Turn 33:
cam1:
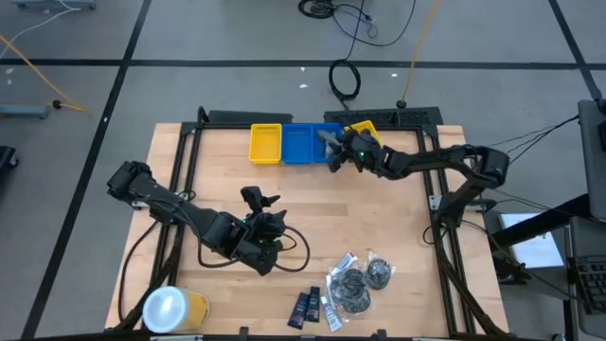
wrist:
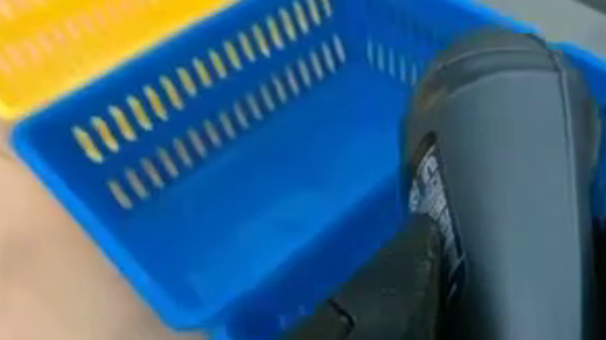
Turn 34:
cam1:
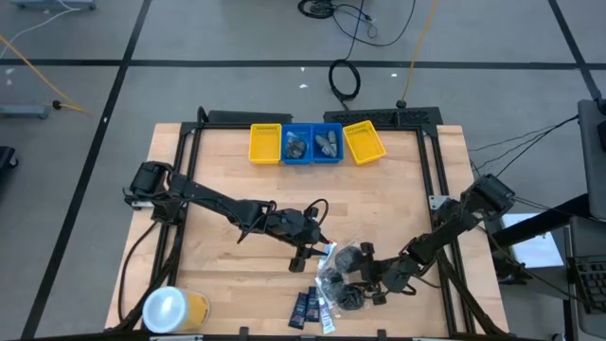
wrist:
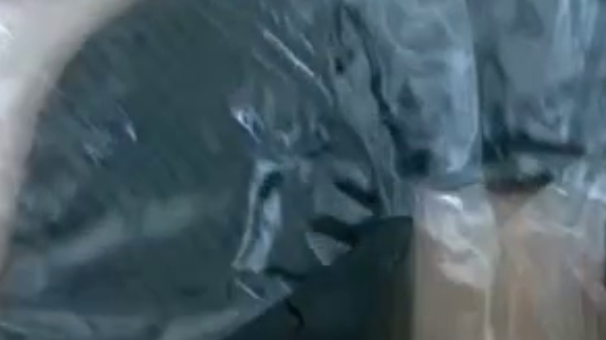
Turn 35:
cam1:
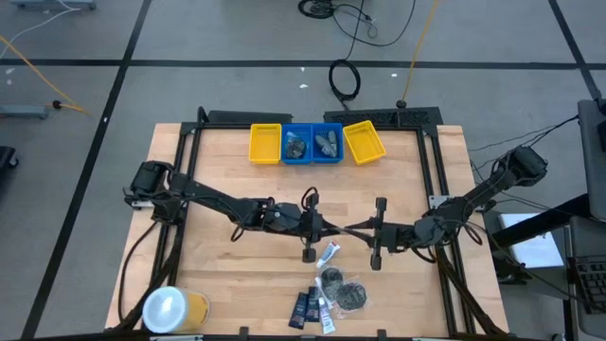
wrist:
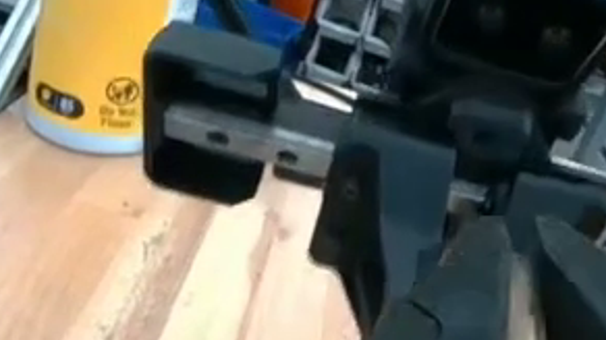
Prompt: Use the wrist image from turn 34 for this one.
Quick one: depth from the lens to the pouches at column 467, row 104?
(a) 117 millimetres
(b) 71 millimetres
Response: a

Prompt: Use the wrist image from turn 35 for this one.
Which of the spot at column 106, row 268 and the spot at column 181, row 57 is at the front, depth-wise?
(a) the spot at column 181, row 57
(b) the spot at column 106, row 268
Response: a

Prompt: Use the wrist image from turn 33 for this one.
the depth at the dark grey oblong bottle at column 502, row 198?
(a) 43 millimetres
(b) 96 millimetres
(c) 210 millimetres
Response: b

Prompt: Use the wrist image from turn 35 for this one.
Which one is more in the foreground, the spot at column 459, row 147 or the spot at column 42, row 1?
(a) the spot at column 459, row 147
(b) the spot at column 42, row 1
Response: a

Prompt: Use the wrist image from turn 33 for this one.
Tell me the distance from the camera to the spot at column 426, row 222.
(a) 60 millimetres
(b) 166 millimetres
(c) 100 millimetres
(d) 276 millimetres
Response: c

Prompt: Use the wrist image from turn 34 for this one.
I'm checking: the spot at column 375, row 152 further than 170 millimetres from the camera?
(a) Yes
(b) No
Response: b

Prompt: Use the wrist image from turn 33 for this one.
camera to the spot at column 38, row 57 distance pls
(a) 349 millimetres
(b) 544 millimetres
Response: a

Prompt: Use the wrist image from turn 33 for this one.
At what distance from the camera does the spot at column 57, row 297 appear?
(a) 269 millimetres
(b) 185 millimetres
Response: a

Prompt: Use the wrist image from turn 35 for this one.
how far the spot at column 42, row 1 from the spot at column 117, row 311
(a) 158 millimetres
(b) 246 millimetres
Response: b

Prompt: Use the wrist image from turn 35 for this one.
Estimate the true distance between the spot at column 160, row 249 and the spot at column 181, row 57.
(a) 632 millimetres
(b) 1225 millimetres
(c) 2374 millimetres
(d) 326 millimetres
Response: d

